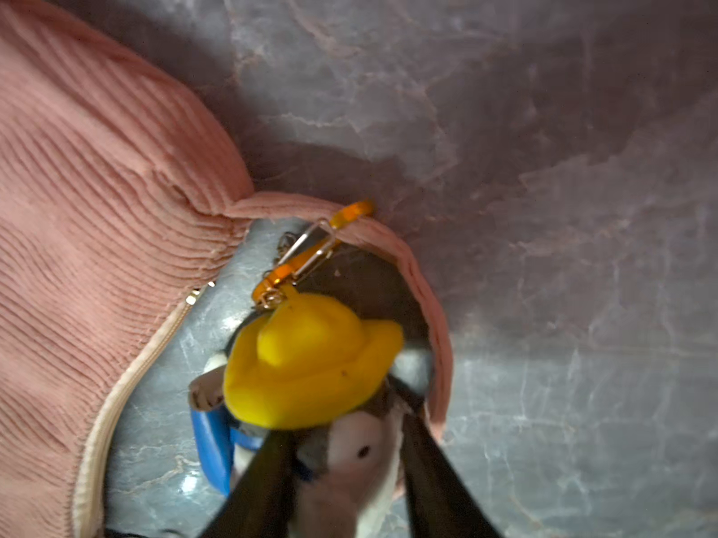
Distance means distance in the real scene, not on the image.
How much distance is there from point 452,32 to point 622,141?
61 mm

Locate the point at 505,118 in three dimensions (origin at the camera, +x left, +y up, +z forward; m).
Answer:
(-0.046, 0.044, 0.097)

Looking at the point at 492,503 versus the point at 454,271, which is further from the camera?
the point at 492,503

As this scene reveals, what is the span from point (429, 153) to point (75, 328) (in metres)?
0.137

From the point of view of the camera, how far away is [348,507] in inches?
3.13

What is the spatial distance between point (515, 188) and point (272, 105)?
8.6cm

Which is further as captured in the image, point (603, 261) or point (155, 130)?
point (603, 261)

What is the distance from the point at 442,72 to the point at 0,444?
0.730 ft

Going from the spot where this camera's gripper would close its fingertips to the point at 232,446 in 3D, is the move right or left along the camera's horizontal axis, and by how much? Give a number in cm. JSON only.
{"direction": "left", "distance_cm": 3.8}

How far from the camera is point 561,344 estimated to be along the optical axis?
11.7 centimetres

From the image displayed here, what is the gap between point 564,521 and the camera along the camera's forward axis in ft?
0.463

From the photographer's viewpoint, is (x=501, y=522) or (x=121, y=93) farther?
(x=501, y=522)

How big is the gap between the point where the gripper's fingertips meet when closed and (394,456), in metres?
0.016

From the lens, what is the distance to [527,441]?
0.131 metres

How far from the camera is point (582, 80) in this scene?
0.304 ft

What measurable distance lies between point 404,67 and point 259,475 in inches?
4.49

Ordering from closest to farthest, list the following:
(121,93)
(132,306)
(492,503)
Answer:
(121,93)
(132,306)
(492,503)

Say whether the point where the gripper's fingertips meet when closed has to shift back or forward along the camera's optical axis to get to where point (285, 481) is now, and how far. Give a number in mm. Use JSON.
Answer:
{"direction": "back", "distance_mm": 19}

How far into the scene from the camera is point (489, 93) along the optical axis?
0.095 metres

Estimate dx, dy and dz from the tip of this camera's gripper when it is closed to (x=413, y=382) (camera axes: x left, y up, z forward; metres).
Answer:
(-0.026, 0.005, 0.031)

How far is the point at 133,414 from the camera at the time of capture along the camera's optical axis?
14.6cm

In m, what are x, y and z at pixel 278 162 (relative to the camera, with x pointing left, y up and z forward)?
(0.029, 0.036, 0.106)

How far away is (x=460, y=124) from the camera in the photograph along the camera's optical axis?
0.323ft

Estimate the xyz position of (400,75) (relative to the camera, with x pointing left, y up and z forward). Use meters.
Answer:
(-0.013, 0.057, 0.096)

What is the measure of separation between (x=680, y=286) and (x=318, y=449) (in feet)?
0.422

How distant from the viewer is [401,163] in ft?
0.338

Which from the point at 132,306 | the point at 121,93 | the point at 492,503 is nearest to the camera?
the point at 121,93
